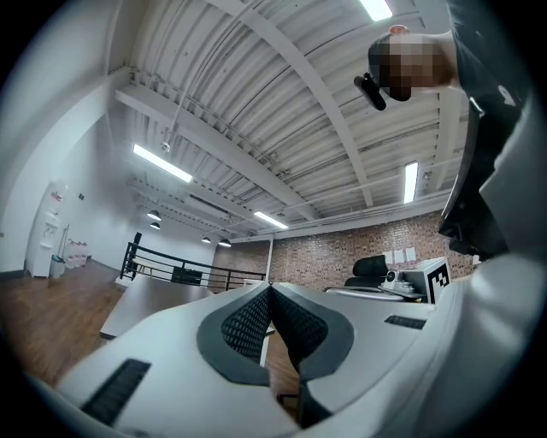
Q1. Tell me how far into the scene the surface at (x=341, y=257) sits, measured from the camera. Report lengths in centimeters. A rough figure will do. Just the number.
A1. 329

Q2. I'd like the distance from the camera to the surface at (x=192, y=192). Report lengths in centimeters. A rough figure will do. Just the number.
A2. 314

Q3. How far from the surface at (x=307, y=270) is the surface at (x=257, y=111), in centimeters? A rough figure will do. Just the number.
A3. 415

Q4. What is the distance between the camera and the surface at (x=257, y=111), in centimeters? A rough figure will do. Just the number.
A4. 149

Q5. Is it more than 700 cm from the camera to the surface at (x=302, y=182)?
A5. no

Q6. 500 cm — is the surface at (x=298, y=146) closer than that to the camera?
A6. yes

